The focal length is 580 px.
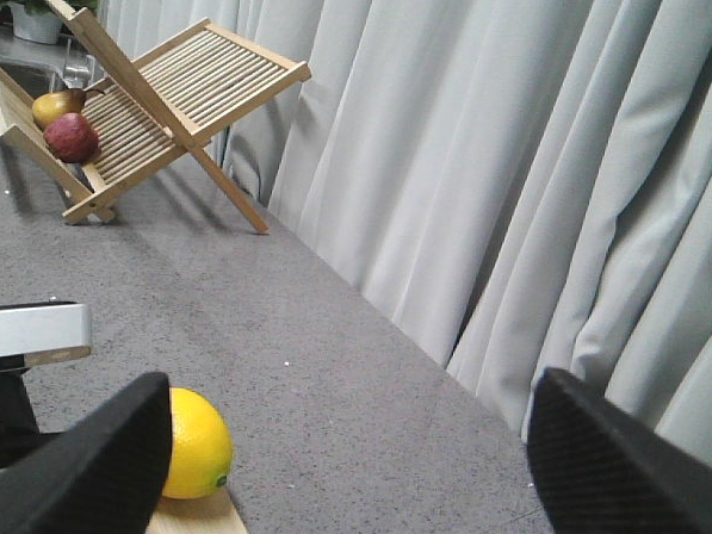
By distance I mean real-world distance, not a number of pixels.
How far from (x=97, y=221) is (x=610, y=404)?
829 millimetres

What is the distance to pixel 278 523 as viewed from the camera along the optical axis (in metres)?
0.436

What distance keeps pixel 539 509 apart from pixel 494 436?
94mm

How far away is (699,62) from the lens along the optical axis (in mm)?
470

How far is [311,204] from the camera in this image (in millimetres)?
935

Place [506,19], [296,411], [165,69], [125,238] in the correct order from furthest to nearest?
[165,69] → [125,238] → [506,19] → [296,411]

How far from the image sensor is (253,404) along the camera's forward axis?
1.808ft

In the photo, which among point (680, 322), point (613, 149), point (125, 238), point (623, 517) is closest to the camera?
point (623, 517)

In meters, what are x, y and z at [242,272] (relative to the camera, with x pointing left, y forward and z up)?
(0.155, 0.801, -0.007)

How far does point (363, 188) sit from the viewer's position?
2.738ft

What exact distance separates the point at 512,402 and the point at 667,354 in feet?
0.618

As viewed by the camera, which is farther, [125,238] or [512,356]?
[125,238]

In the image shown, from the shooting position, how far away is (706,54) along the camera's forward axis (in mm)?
469

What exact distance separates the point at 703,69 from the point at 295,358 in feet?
1.538

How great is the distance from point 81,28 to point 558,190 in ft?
1.943

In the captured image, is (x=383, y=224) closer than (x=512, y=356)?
No

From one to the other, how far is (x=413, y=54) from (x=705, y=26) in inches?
14.02

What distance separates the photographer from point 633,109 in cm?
49.7

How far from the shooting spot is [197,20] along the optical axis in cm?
121.6

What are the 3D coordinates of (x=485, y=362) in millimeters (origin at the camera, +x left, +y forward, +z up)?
(-145, 655, -107)

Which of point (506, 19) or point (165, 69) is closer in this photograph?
point (506, 19)

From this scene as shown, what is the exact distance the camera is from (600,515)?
3.50 inches

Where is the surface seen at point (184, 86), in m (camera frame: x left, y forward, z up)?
(0.286, 0.973, 0.301)
